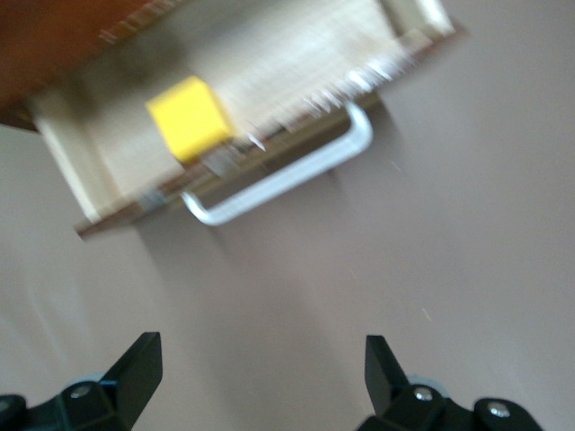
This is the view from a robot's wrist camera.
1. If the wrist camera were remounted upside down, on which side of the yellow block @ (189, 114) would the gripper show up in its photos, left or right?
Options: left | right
left
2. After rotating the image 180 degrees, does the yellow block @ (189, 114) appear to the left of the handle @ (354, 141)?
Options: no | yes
no
